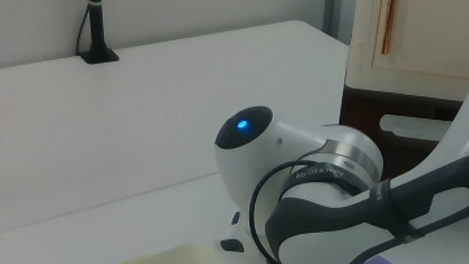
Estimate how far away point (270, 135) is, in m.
0.823
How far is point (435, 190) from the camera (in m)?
0.707
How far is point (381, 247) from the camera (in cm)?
76.3
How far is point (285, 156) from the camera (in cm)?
83.8
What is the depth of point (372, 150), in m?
0.843
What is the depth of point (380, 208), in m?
0.730
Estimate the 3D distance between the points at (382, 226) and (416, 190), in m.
0.053
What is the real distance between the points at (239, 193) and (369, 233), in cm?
17.9
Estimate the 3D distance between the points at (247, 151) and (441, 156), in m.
0.215
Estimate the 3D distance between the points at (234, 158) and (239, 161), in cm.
0.7
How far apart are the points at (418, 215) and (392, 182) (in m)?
0.038
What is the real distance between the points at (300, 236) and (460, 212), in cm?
15.4
